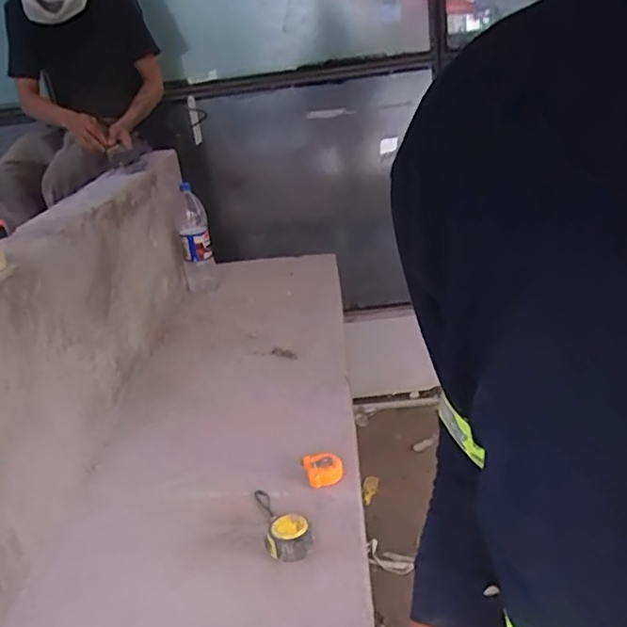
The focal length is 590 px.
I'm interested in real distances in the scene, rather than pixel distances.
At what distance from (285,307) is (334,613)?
107.7cm

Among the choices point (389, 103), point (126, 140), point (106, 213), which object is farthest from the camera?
point (389, 103)

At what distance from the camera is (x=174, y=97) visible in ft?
6.893

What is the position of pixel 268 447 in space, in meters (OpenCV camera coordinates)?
(-0.081, 0.244, 1.073)

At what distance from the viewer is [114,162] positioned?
5.530ft

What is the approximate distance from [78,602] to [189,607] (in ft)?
0.502

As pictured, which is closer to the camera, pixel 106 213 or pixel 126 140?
pixel 106 213

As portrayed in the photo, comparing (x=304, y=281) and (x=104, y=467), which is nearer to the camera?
(x=104, y=467)

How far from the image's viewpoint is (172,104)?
2.091 metres

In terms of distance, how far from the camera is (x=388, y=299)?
8.399 feet

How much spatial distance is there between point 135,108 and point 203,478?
130.0cm

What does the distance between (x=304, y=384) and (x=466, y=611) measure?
89.0cm

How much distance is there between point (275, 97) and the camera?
102.82 inches

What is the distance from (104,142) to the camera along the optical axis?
66.57 inches

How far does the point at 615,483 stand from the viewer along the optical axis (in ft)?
0.646

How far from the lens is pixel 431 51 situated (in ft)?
6.939

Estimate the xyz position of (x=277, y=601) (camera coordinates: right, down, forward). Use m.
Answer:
(-0.047, 0.371, 0.759)

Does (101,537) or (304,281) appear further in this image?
(304,281)

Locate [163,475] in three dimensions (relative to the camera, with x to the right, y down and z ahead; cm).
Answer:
(-26.6, 28.7, 104.2)

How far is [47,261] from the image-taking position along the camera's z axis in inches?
41.20

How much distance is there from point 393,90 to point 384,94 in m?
0.038

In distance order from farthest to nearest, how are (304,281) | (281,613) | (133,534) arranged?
(304,281) → (133,534) → (281,613)

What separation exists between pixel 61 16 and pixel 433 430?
1.935 meters
